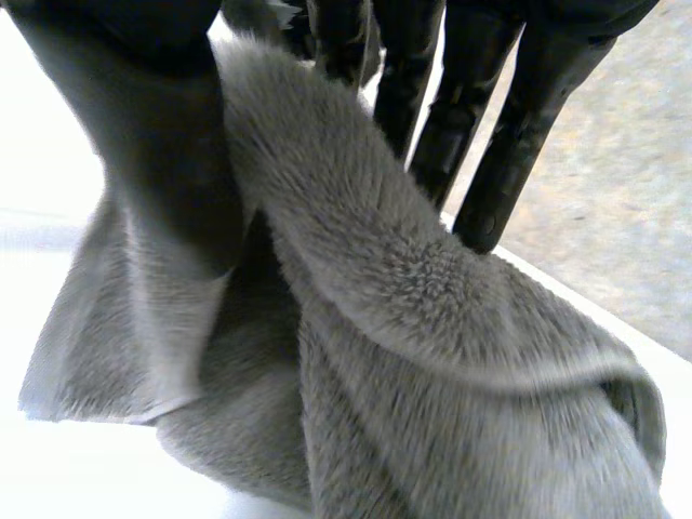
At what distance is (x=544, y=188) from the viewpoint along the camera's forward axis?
670 millimetres

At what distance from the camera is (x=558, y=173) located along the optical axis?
653mm

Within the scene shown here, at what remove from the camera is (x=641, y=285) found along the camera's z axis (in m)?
0.566

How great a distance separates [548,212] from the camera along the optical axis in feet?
2.185

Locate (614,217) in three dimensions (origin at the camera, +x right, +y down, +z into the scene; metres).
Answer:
(0.381, -0.053, 0.590)

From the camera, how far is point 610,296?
596 millimetres

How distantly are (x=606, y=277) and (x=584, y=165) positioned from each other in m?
0.165

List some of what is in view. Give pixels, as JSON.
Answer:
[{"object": "towel", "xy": [411, 325]}]

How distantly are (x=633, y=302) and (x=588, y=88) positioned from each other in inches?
12.28

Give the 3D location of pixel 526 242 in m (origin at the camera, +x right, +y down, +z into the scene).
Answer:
(0.301, -0.022, 0.696)

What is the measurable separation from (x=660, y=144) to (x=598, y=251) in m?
0.158

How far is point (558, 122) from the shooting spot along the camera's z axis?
2.138ft

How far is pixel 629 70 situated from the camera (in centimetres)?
57.3

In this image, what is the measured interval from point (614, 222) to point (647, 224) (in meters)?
0.039

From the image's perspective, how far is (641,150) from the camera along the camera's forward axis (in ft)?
1.848
